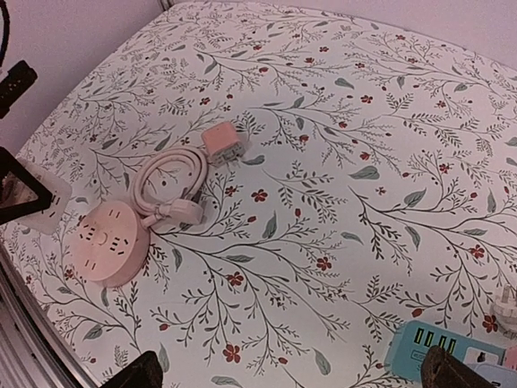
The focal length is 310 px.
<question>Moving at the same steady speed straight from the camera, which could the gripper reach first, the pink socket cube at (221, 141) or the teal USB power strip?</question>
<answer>The teal USB power strip</answer>
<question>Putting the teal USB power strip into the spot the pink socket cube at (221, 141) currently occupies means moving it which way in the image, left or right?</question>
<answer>Left</answer>
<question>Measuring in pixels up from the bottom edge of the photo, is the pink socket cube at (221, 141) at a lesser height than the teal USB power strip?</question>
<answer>No</answer>
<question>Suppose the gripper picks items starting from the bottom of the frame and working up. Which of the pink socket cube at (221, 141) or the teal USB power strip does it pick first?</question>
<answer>The teal USB power strip</answer>
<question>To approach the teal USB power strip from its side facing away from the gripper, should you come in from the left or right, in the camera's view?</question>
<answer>Right</answer>
